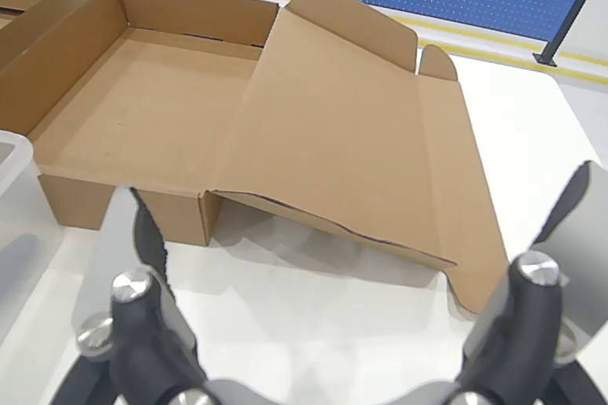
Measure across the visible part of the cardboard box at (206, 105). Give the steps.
Actual size ≈ 48.2 cm
Edge pixels: (9, 64), (480, 164)
Size in pixels = √((480 − 9)² + (164 − 64)²) = 481 px
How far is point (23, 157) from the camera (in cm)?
22.3
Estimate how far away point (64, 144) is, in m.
0.35
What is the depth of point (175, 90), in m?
0.43
